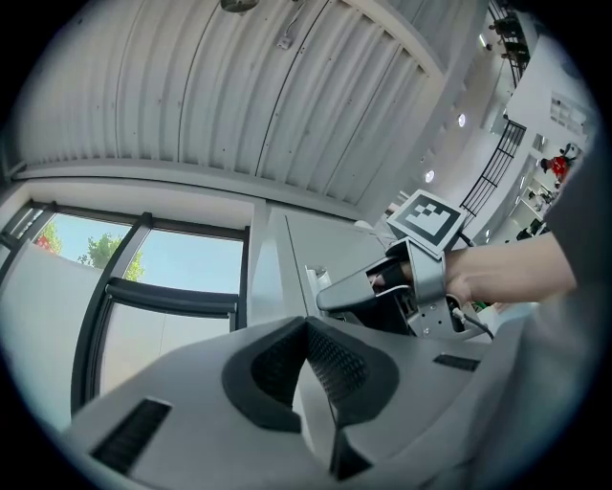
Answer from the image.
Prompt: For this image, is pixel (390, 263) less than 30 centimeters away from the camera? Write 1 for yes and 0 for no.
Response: 1

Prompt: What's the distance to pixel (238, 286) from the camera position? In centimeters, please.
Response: 90.0

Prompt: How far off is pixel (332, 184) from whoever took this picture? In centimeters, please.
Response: 146.7

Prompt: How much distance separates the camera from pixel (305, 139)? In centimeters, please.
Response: 109.3

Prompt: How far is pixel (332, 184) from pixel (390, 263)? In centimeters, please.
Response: 149.0

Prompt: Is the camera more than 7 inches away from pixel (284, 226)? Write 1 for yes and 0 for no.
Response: 1

